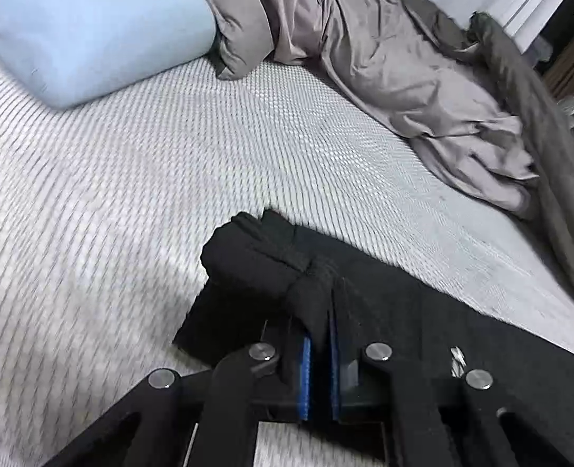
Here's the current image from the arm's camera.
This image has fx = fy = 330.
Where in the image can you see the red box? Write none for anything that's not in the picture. none
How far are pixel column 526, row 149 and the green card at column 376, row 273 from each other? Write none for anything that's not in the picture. none
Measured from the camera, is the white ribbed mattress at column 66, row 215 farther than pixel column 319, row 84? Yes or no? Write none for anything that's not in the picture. no
